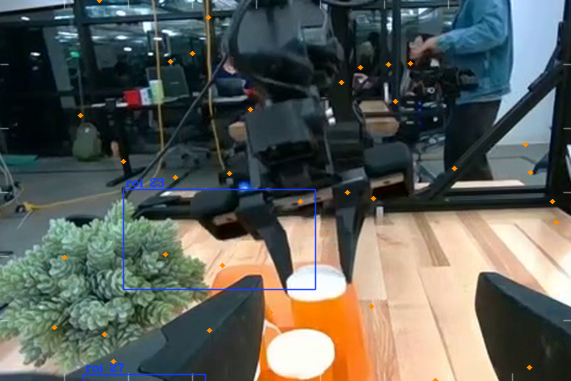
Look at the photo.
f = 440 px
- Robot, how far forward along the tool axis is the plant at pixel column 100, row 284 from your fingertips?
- ~0.178 metres
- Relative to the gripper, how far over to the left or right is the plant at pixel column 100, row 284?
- 0.177 metres to the left
